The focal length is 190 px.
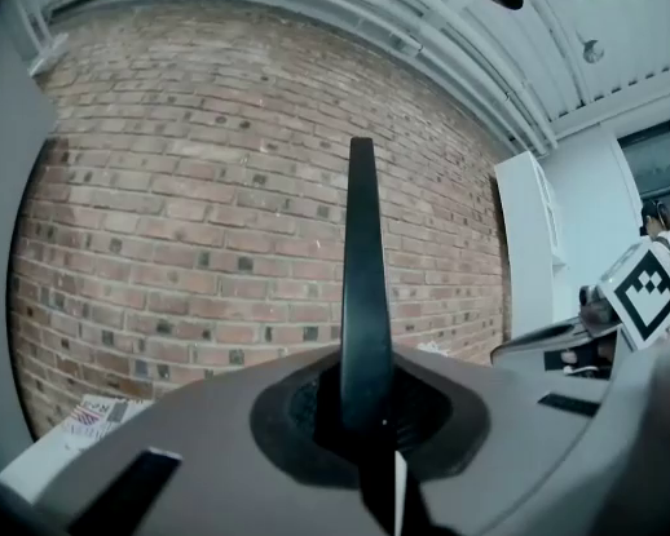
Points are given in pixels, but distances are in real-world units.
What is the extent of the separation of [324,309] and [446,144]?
1082 millimetres

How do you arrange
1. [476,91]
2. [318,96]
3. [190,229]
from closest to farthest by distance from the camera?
[190,229]
[318,96]
[476,91]

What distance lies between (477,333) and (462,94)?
176.0cm

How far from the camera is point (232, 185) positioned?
484 millimetres

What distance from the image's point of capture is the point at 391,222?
2.174 ft

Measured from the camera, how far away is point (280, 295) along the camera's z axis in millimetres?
519

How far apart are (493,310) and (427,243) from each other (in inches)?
25.11

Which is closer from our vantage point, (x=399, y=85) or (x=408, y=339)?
(x=408, y=339)

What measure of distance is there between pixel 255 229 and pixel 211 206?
0.135m

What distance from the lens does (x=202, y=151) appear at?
0.451 meters

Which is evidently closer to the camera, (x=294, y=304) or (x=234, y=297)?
(x=234, y=297)

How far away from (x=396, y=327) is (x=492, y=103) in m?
1.872

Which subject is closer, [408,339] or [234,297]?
[234,297]

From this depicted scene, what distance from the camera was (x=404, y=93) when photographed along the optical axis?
30.11 inches

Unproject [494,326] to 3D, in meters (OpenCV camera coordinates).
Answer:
(0.886, 0.358, 0.883)

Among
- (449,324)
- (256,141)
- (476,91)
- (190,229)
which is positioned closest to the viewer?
(190,229)

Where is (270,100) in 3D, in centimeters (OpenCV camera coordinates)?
(-24.0, -57.0, 52.2)

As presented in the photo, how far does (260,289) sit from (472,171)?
4.233 ft

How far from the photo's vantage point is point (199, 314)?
44.4 cm

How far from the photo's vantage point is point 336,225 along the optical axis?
58.9 cm

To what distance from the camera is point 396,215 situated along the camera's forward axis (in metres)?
0.673

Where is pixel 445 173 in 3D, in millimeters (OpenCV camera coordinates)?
(552, -471, 812)

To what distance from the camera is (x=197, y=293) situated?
0.445 metres
